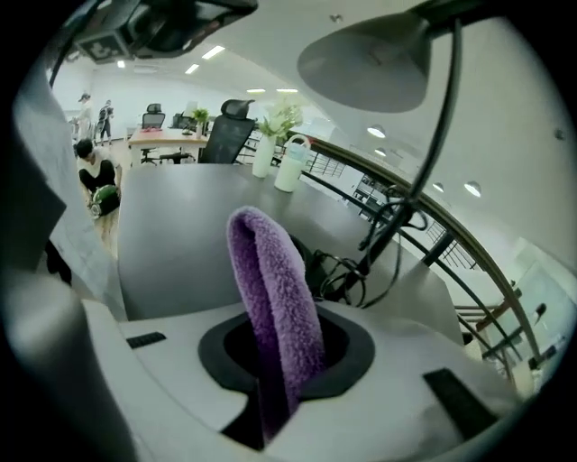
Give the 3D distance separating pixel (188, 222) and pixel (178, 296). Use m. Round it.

Around 0.15 m, point to point.

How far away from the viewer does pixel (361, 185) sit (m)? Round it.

I'd say 6.54 m.

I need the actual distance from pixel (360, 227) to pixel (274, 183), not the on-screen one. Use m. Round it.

Estimated: 0.41 m.

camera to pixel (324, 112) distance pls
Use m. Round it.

I'd say 3.08 m.

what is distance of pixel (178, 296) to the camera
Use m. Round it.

About 0.13 m.

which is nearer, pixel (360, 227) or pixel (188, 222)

The nearer one is pixel (188, 222).

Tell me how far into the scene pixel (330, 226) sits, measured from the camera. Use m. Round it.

It's about 0.43 m away.

